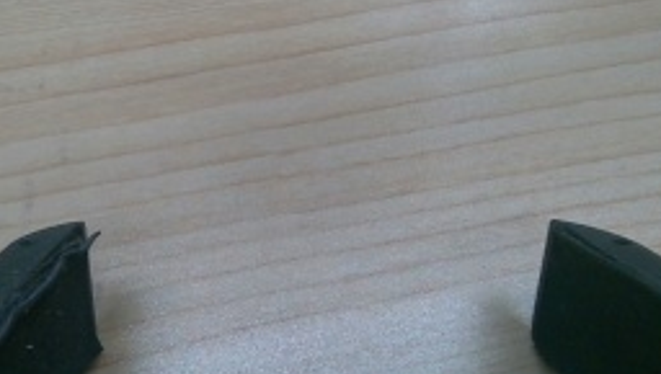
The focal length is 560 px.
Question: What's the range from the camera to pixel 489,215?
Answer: 12.6 centimetres.

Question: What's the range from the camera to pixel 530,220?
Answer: 12.6 centimetres.

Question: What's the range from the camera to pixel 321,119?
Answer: 13.4 centimetres.

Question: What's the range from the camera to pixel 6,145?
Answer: 12.1 centimetres.

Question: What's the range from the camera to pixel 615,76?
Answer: 14.9 centimetres.

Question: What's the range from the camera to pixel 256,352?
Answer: 10.5 centimetres.

